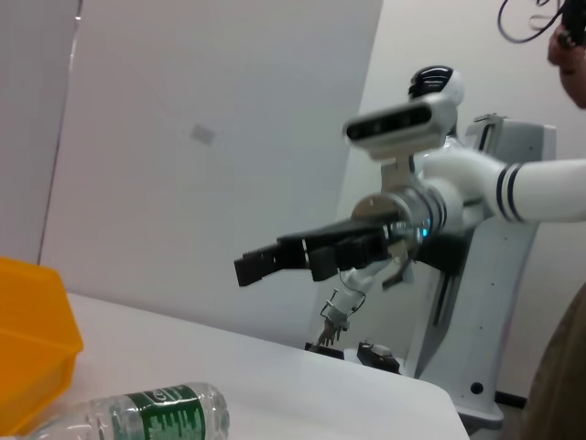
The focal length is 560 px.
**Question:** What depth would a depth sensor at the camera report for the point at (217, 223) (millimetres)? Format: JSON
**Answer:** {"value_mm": 795}

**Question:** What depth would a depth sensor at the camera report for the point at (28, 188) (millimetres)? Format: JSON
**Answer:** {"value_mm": 754}

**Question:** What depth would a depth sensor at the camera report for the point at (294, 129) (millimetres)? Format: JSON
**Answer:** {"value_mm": 777}

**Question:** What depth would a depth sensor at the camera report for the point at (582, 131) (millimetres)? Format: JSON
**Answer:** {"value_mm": 2460}

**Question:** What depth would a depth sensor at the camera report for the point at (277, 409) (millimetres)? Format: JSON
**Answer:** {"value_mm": 580}

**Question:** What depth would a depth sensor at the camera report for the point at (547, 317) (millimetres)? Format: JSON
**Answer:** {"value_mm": 2794}

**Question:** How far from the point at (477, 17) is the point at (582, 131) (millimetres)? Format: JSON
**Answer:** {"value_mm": 676}

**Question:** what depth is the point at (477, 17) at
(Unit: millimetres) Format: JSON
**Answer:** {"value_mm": 2421}

